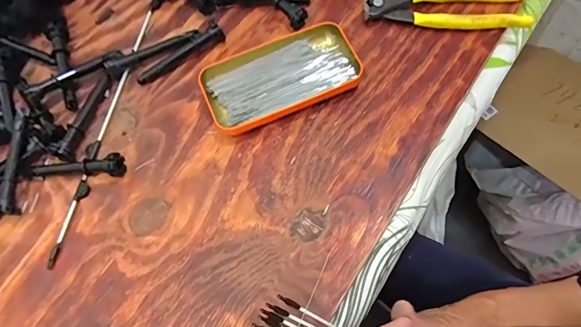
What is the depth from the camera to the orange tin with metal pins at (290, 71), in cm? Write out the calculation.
Opposite edges: (207, 107), (352, 48)
Physical span across the view: about 14.6 cm
Span in the image = sqrt((352 - 207)^2 + (107 - 48)^2) = 157 px
Focal length: about 420 px
Distance from the camera = focal length * physical span / span in the image = 420 * 14.6 / 157 = 39.1 cm
